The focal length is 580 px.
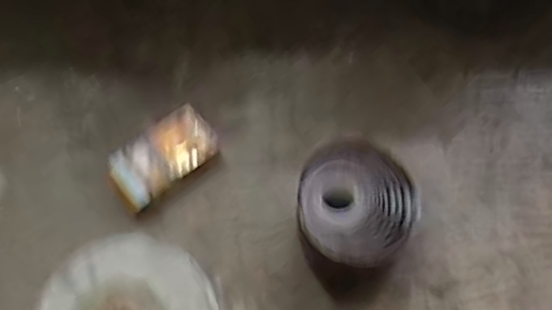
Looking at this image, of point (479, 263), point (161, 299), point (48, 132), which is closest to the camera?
point (161, 299)

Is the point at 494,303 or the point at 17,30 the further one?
the point at 17,30

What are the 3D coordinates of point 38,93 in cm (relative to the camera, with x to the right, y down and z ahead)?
(-25.9, -6.7, 63.8)

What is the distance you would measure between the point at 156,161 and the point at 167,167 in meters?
0.013

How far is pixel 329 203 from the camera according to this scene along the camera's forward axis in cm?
51.8

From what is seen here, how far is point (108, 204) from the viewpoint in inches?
22.88

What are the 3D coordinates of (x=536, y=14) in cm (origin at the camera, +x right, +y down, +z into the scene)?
(30.0, -16.2, 67.3)

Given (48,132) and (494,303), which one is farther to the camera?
(48,132)

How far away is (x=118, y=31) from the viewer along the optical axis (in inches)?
26.63

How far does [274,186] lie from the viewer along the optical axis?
58.8 centimetres

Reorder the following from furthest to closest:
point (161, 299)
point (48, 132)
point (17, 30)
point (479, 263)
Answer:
1. point (17, 30)
2. point (48, 132)
3. point (479, 263)
4. point (161, 299)

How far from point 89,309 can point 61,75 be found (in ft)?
0.910

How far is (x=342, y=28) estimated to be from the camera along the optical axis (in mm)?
638

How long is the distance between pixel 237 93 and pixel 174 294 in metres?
0.234

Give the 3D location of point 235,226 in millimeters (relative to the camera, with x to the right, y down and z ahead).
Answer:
(-39, 70, 573)

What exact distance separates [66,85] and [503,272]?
491mm

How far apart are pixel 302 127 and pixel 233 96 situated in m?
0.083

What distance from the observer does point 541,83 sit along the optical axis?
0.636m

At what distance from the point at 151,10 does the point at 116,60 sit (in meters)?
0.070

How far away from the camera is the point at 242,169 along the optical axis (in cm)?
59.3

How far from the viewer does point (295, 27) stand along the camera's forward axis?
0.652 m

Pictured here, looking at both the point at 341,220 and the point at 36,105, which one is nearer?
the point at 341,220

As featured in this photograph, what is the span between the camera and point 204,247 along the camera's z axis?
22.19 inches
